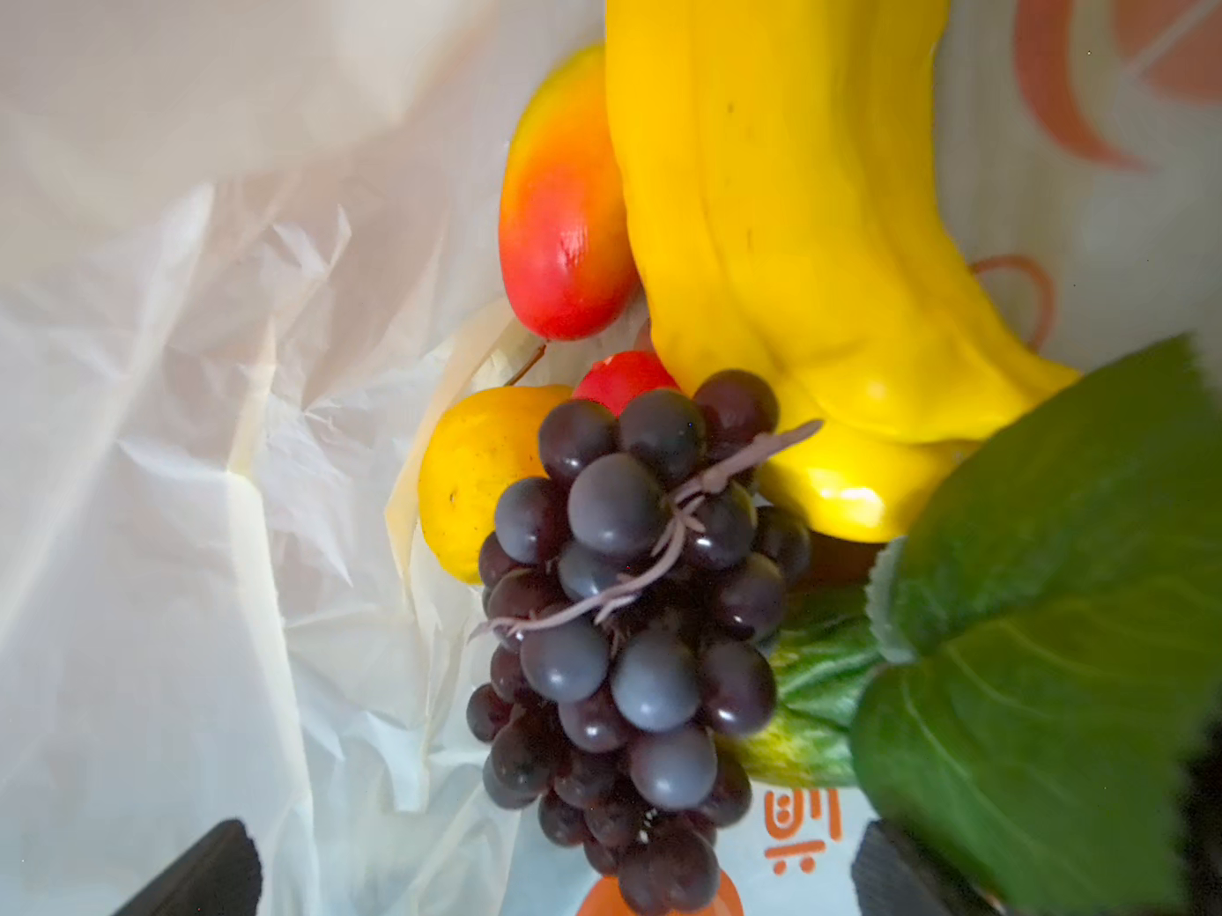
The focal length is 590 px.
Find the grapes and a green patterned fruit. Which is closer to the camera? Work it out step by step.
Grapes: pixel (643, 647), depth: about 11.9 cm
Green patterned fruit: pixel (818, 696), depth: about 13.9 cm
Comparison: 11.9 < 13.9
Closer to the camera: grapes
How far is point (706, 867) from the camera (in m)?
0.14
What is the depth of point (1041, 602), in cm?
7.7
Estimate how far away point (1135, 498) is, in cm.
7.2
